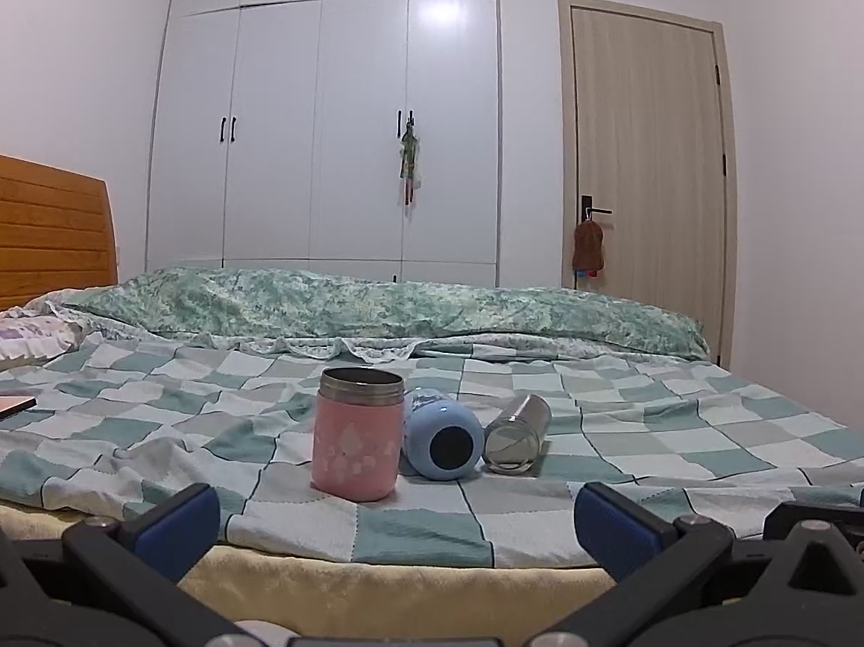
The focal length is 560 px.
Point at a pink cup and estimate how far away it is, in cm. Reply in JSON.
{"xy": [357, 435], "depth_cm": 46.5}
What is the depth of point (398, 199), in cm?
239.6
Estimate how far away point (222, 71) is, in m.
2.374
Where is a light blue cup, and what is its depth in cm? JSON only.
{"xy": [444, 442], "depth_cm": 53.2}
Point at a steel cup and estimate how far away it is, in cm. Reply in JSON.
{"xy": [519, 435], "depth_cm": 55.6}
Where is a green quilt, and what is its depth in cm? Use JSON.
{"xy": [387, 304], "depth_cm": 136.9}
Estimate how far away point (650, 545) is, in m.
0.098
